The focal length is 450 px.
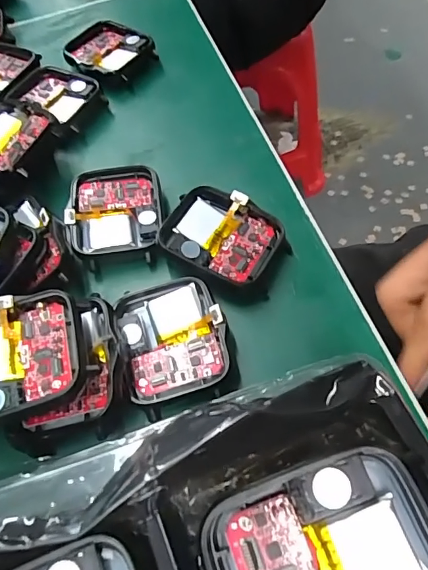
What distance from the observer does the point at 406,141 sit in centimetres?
115.5

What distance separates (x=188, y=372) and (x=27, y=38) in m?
0.24

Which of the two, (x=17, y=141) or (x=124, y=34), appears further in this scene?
(x=124, y=34)

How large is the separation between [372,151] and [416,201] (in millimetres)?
187

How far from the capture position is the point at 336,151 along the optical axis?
1174mm

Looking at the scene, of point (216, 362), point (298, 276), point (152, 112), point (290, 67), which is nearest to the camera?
point (216, 362)

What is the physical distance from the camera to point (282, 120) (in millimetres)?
1242

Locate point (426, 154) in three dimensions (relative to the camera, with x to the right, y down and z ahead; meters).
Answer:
(0.527, -0.325, 1.126)

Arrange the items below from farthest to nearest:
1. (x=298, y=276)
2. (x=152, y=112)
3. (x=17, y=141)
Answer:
(x=152, y=112) → (x=17, y=141) → (x=298, y=276)

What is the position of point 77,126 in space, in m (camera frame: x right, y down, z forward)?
(-0.066, -0.076, 0.218)

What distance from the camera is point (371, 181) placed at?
1098 millimetres

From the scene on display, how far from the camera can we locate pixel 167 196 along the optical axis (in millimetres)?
202

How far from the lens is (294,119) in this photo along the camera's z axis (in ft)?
4.04

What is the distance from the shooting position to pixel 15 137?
19.9 centimetres

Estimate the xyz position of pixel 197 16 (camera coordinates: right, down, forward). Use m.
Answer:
(-0.010, -0.155, 0.261)

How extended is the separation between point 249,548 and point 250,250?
10.7 cm

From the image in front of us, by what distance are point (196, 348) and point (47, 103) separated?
0.518ft

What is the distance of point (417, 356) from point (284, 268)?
8.6 centimetres

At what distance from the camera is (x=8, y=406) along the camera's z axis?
0.13 metres

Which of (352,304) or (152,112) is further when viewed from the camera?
(152,112)

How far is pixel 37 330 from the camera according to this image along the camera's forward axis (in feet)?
0.47

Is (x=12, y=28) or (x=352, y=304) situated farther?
(x=12, y=28)

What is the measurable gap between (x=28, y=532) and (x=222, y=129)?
7.17 inches
